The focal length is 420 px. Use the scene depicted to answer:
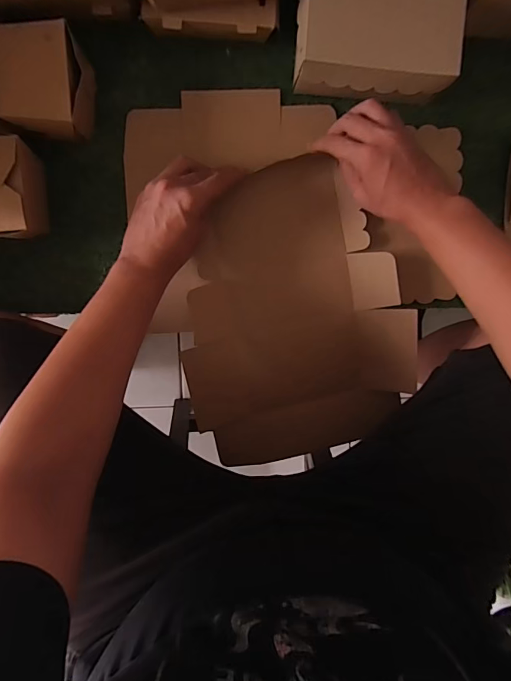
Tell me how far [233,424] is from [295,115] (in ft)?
1.36

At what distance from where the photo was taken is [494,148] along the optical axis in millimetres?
546

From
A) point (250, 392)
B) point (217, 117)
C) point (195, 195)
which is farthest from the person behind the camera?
point (250, 392)

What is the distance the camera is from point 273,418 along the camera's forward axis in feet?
2.01

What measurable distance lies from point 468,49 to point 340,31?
0.20 m

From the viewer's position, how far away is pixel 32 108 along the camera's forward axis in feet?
1.45

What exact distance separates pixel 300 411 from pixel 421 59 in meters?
0.45

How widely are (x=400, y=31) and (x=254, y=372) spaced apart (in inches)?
16.87

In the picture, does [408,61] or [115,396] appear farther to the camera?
[408,61]

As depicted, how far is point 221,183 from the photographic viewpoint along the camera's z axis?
470 mm

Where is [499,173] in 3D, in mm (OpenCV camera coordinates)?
(314, -215, 549)

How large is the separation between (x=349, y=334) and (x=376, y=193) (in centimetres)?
19.2

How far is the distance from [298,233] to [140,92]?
26.3 centimetres

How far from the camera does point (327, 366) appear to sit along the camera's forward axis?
0.60m

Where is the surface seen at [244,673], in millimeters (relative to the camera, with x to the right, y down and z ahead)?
(-7, 200, 254)

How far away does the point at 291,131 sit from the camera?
53.2cm

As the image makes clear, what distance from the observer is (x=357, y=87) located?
1.537 feet

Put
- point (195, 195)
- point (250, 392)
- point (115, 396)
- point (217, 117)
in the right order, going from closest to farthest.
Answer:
point (115, 396) → point (195, 195) → point (217, 117) → point (250, 392)

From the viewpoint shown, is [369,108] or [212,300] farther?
[212,300]

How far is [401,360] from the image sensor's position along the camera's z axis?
1.843ft

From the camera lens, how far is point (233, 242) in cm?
52.6

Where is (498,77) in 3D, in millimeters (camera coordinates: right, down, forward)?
(308, -333, 539)
